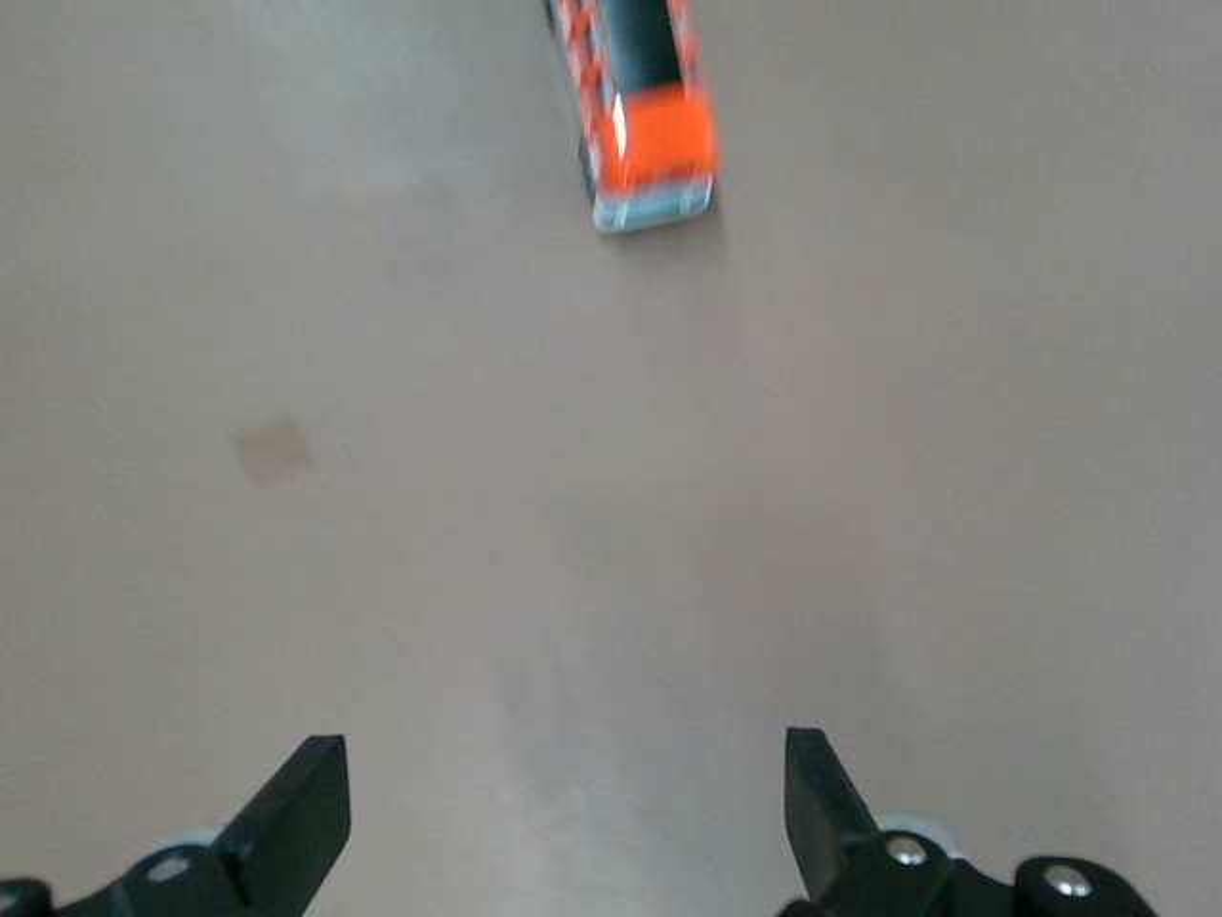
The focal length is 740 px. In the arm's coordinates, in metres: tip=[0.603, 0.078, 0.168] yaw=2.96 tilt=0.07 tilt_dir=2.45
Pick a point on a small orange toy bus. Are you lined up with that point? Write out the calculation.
Small orange toy bus: pixel (631, 48)
Where the gripper would land: (571, 562)
Gap right in the picture ≈ 0.028 m
Gap up in the picture ≈ 0.204 m
Picture right, in the arm's axes = (cos(yaw), sin(yaw)) = (cos(2.96), sin(2.96)) = (-0.984, 0.181)
Picture up, in the arm's axes = (-sin(yaw), cos(yaw)) = (-0.181, -0.984)
Move = gap right * picture right + gap up * picture up = 0.028 * (-0.984, 0.181) + 0.204 * (-0.181, -0.984) = (-0.064, -0.196) m
New position = tip + move = (0.603, 0.078) + (-0.064, -0.196) = (0.539, -0.118) m
Distance to move = sqrt((-0.064)^2 + (-0.196)^2) = 0.206 m
Lined up (within 0.02 m)? 0.206 >= 0.02, so no
